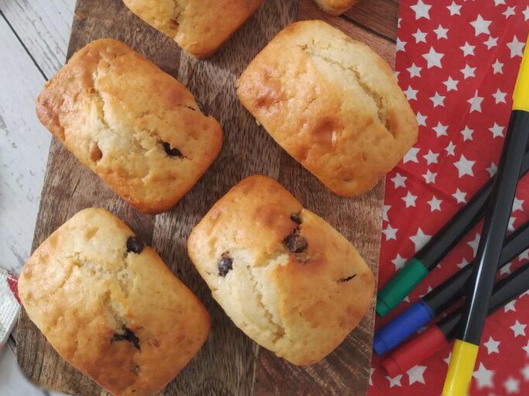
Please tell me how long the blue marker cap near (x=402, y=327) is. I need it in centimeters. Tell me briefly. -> The estimate for the length of the blue marker cap near (x=402, y=327) is 3.1 centimeters.
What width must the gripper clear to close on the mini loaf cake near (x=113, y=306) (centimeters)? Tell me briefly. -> The mini loaf cake near (x=113, y=306) has a width of 5.7 centimeters.
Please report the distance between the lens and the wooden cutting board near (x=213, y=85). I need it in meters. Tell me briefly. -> The wooden cutting board near (x=213, y=85) lies at roughly 0.373 meters from the camera.
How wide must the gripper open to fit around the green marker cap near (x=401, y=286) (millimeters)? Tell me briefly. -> The span of the green marker cap near (x=401, y=286) from edge to edge is 10 millimeters.
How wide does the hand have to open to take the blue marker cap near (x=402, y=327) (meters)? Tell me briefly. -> To grasp the blue marker cap near (x=402, y=327), the gripper must open about 0.011 meters.
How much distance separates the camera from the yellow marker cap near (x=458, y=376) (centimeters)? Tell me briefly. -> The depth of the yellow marker cap near (x=458, y=376) is 36.1 centimeters.
